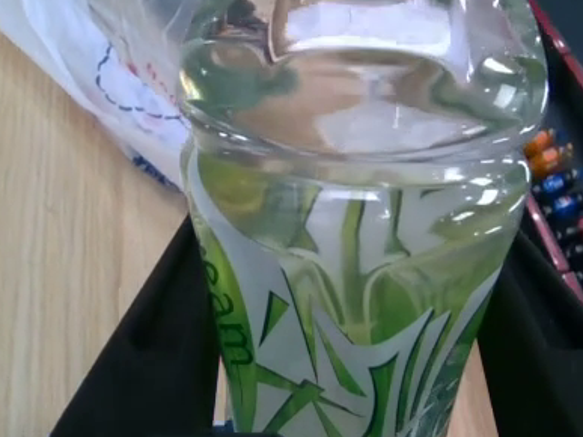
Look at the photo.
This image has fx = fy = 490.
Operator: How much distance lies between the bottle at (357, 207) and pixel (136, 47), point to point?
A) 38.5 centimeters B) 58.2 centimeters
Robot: A
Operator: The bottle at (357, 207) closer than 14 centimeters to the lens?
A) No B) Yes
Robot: B
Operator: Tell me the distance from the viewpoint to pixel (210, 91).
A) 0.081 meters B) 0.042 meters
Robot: A
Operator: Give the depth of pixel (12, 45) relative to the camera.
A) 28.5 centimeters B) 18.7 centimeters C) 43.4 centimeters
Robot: A
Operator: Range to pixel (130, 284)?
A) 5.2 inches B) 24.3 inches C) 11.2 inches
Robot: C
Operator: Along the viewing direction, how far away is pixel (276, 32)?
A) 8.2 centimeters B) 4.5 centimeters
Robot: A
